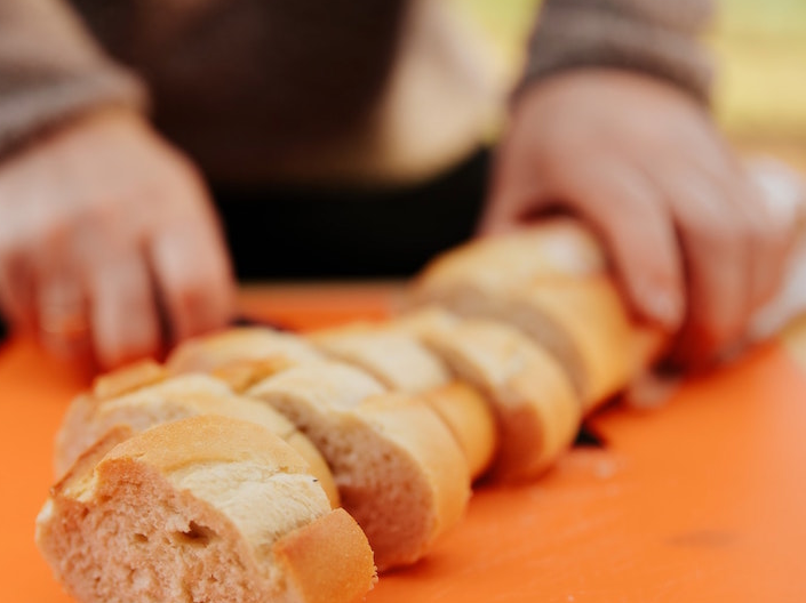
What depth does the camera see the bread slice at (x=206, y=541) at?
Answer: Roughly 36.0 cm.
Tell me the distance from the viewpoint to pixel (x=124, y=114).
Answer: About 51.1 cm.
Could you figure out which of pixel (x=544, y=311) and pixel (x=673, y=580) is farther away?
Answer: Pixel (x=544, y=311) is further away.
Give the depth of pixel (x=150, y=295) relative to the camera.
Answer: Its depth is about 48.3 cm.
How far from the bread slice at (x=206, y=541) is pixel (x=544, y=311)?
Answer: Estimated: 16.3 cm.
